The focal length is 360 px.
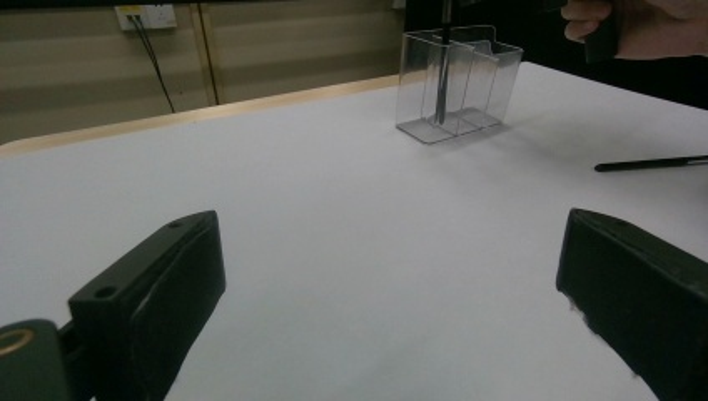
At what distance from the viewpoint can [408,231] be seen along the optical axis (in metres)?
0.267

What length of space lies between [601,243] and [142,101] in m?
1.526

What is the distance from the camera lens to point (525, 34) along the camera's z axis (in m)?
1.030

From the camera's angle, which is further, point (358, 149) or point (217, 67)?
point (217, 67)

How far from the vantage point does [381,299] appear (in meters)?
0.215

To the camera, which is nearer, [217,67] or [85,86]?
[85,86]

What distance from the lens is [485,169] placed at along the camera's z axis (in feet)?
1.127

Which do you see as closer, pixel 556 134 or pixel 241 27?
pixel 556 134

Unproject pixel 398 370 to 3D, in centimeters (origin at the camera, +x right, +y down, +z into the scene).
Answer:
(2.2, 8.4, 17.9)

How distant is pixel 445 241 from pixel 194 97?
1408mm

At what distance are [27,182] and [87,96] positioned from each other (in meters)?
1.147

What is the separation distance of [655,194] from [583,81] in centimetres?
34.1

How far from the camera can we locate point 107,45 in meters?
1.171

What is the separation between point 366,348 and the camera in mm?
188

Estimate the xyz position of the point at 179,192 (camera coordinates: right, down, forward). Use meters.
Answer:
(-0.144, -0.007, 0.297)

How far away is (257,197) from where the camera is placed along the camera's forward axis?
0.968 feet

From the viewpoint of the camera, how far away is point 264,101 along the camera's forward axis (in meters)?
0.529
